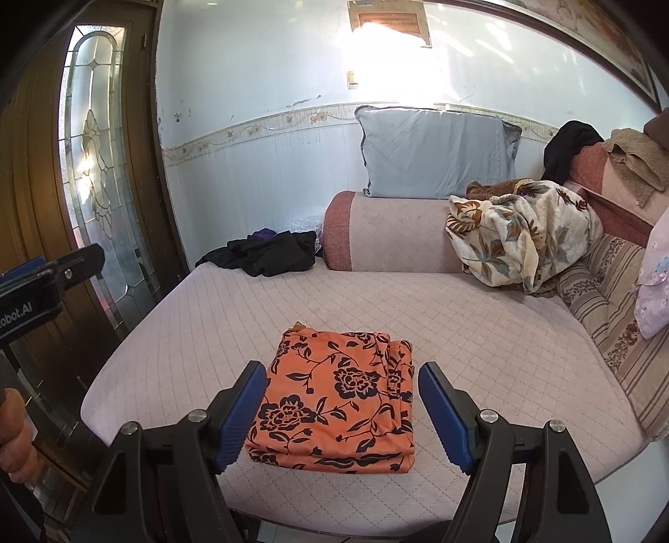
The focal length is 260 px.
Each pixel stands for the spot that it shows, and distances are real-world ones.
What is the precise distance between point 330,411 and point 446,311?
406mm

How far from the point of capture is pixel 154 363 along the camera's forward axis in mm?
476

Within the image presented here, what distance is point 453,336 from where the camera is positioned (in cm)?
51.4

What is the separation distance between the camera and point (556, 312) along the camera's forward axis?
515mm

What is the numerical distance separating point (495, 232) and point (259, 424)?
28.70 inches

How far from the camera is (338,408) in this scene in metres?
0.33

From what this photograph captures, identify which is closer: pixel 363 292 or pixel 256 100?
pixel 363 292

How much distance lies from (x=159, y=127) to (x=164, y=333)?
1.08 meters

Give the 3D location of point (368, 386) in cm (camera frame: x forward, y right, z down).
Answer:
(36.2, 4.6, 14.1)

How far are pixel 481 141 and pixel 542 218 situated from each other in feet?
1.33

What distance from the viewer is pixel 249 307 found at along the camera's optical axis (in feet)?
2.19

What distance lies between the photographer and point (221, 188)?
1093 mm

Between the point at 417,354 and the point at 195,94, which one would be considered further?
the point at 195,94

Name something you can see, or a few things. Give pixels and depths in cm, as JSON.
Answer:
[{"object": "pink quilted mattress", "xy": [481, 334], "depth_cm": 50.7}, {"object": "black garment", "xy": [268, 253], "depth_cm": 80.1}, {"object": "bolster", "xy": [389, 232], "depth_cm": 79.7}, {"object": "floral blanket", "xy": [523, 234], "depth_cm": 53.9}]

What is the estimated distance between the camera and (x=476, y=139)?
0.72 metres

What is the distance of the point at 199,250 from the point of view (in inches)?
50.91

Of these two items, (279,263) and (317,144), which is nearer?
(279,263)

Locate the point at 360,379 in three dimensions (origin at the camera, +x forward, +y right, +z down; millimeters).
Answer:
(375, 34, 134)
